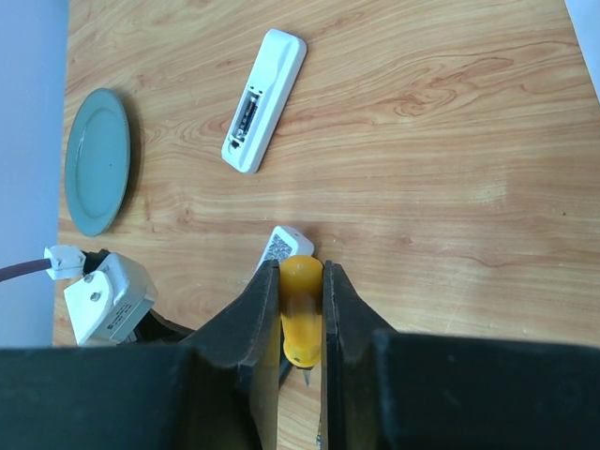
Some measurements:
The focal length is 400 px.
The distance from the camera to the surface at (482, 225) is 25.8cm.
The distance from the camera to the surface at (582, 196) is 22.4cm.
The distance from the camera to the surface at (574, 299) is 22.5cm.
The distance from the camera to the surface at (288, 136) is 37.1cm.
